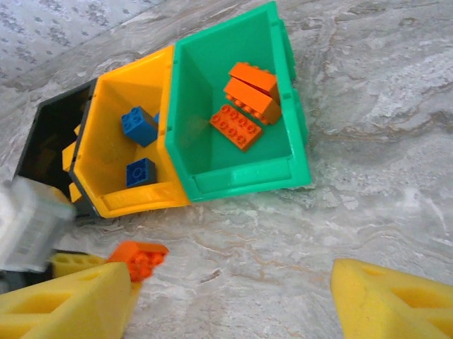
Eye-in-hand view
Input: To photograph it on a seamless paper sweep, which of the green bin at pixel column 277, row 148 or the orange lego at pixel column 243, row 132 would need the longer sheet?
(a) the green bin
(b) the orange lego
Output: a
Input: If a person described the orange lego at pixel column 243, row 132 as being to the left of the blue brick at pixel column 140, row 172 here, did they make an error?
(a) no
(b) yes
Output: b
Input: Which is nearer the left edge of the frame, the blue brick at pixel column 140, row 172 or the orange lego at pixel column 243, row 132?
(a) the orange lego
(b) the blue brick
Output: b
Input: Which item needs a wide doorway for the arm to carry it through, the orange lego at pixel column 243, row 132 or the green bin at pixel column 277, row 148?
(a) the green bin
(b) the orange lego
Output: a
